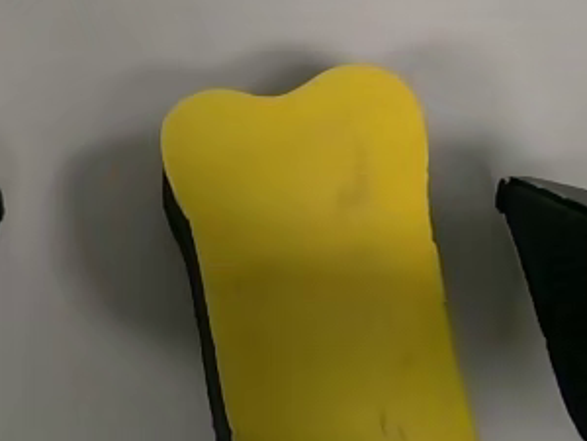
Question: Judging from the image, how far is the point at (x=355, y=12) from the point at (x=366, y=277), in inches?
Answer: Straight line: 1.6 inches.

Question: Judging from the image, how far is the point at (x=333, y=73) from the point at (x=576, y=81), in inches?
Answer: Straight line: 1.5 inches.

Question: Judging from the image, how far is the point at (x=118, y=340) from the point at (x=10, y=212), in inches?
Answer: Straight line: 1.0 inches.

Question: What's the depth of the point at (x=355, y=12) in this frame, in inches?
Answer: I'd estimate 4.5 inches.

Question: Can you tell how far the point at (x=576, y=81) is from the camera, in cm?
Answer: The depth is 11.7 centimeters.

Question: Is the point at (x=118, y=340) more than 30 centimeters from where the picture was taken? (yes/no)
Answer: no

